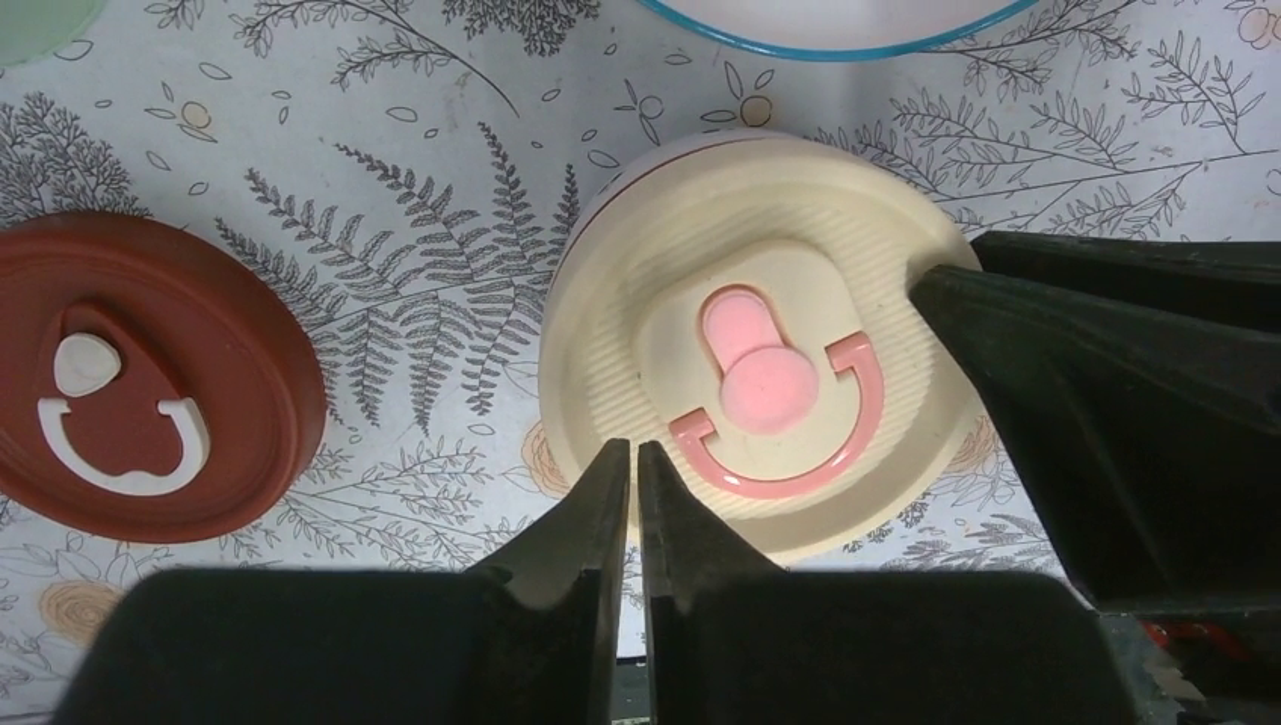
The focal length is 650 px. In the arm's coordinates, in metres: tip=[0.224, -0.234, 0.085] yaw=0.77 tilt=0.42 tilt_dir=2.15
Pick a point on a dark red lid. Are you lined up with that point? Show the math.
Dark red lid: pixel (114, 278)
Spot straight below the gripper: (628, 408)
Offset right in the image ~ -0.149 m
Offset up in the image ~ 0.022 m
Image right, in the arm's axes = (cos(yaw), sin(yaw)) = (cos(0.77), sin(0.77)) = (0.718, 0.696)
Image up, in the arm's axes = (-sin(yaw), cos(yaw)) = (-0.696, 0.718)
Move = offset right * image right + offset up * image up = -0.149 * (0.718, 0.696) + 0.022 * (-0.696, 0.718) = (-0.122, -0.088) m
Target = tip + move = (0.224, -0.234) + (-0.122, -0.088) = (0.102, -0.322) m
Length of the move = sqrt((-0.122)**2 + (-0.088)**2) = 0.150 m
Lined up (within 0.02 m)? 0.150 >= 0.02, so no
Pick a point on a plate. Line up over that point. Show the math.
Plate: pixel (793, 33)
Spot straight below the gripper: (628, 408)
Offset right in the image ~ 0.046 m
Offset up in the image ~ 0.088 m
Image right, in the arm's axes = (cos(yaw), sin(yaw)) = (cos(0.77), sin(0.77)) = (0.718, 0.696)
Image up, in the arm's axes = (-sin(yaw), cos(yaw)) = (-0.696, 0.718)
Move = offset right * image right + offset up * image up = 0.046 * (0.718, 0.696) + 0.088 * (-0.696, 0.718) = (-0.028, 0.095) m
Target = tip + move = (0.224, -0.234) + (-0.028, 0.095) = (0.196, -0.139) m
Length of the move = sqrt((-0.028)**2 + 0.095**2) = 0.099 m
Lined up before moving (within 0.02 m)? 0.099 >= 0.02, so no
